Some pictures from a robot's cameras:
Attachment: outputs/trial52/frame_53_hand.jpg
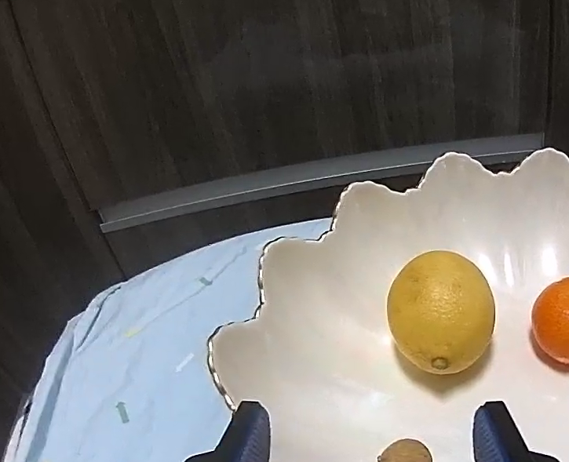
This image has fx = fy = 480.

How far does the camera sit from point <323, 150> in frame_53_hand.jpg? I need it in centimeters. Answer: about 55.5 cm
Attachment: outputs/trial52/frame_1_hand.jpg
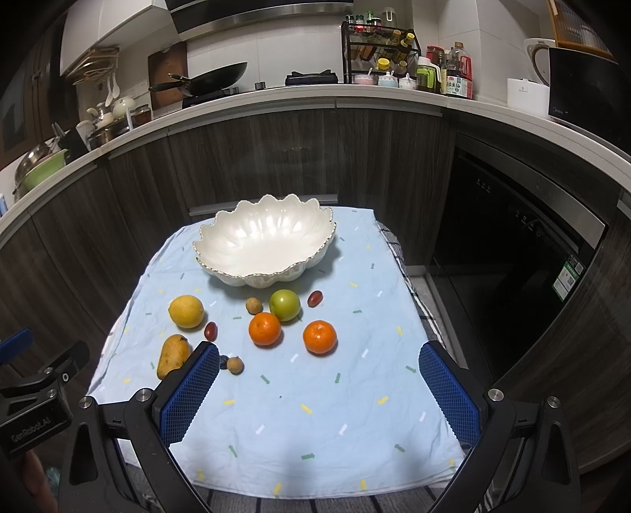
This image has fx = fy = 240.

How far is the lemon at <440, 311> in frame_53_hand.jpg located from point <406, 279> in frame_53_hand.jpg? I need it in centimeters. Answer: about 2.4 cm
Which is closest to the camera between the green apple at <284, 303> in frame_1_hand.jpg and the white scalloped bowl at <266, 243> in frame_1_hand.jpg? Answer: the green apple
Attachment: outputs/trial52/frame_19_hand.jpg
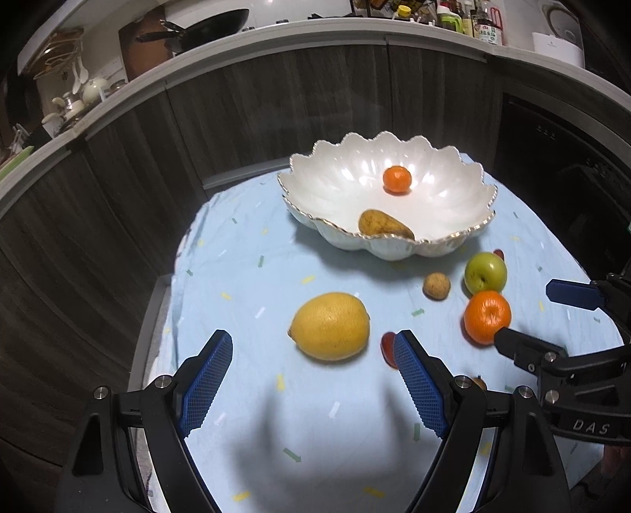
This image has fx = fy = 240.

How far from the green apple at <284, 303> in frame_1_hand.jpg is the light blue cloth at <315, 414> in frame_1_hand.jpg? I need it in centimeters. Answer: about 15.9 cm
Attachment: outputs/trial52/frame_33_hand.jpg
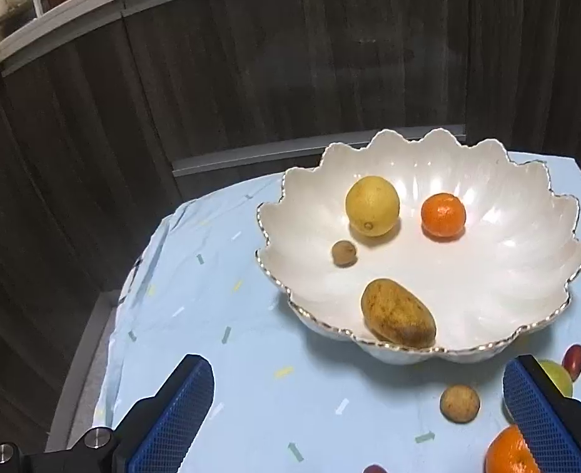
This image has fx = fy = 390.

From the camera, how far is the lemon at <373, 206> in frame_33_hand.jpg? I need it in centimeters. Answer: about 34.4 cm
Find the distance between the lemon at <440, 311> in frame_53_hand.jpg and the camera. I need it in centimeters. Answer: about 20.2 cm
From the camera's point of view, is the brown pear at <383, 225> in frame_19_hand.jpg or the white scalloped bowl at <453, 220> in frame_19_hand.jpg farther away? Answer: the white scalloped bowl
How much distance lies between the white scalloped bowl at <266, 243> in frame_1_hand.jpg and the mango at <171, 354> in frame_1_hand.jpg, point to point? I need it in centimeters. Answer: about 30.9 cm
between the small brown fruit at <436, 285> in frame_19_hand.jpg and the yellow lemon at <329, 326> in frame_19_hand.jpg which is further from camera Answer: the small brown fruit
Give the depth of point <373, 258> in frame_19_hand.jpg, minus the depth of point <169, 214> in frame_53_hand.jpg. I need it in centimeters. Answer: -33.6 cm
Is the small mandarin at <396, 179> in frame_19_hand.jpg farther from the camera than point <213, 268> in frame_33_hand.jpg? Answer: no
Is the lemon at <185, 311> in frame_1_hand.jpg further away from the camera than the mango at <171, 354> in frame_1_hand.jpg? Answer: yes
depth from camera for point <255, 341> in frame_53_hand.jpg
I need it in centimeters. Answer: about 21.1 cm
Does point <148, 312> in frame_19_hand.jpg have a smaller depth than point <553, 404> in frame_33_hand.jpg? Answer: no
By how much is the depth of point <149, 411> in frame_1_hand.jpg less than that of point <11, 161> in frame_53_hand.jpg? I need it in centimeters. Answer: 51.0 cm
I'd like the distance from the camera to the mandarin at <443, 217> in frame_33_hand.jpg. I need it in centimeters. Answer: about 33.7 cm
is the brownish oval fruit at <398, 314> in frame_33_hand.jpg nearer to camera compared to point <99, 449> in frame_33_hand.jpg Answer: no
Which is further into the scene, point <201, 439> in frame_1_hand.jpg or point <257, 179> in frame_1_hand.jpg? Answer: point <257, 179> in frame_1_hand.jpg
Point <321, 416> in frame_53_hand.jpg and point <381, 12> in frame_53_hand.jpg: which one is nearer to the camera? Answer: point <321, 416> in frame_53_hand.jpg
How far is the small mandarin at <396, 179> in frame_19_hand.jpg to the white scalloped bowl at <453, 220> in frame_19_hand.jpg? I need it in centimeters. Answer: about 10.0 cm
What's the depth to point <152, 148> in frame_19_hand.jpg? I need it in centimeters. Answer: about 52.6 cm
